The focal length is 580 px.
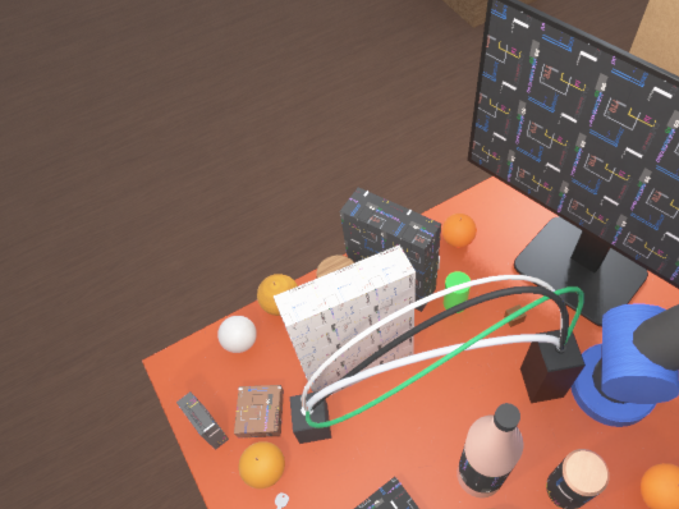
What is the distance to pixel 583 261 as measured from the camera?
1.080 m

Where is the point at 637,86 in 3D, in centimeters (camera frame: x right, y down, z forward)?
(39.7, -22.5, 75.3)

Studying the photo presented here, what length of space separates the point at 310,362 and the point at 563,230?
0.599 metres

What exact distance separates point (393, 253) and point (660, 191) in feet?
1.360

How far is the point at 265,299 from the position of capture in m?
1.061

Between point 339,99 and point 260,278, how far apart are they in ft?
2.813

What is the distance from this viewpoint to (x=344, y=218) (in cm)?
97.3

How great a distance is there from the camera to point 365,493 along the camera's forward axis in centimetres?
91.3

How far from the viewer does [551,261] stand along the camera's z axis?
1103 mm

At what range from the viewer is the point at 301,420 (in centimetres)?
91.7

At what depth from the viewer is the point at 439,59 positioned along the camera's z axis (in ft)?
8.007

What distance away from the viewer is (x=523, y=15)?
32.26 inches

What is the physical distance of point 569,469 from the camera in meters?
0.783

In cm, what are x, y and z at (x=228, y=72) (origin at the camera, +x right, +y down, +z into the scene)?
(-45.3, -74.7, 250.3)

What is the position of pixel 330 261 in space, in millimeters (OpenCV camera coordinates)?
(-15, 13, 1011)
